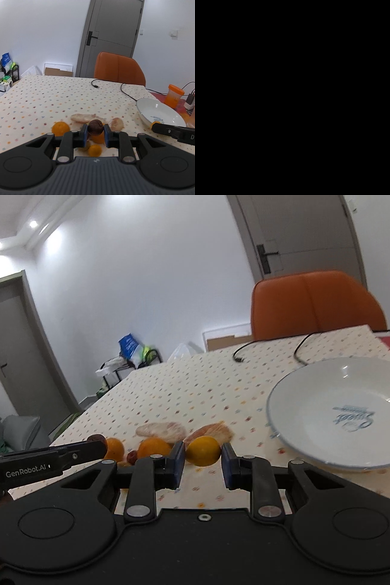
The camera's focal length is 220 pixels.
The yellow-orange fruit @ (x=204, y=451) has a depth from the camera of 12.7 centimeters.
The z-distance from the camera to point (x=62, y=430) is 230.1 centimeters.
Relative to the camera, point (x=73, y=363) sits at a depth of 253.7 centimeters.
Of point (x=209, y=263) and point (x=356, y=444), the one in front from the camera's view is point (x=356, y=444).
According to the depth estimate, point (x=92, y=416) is 47.4 centimeters from the camera.
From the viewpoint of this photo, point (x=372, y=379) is 23.4 centimeters away.
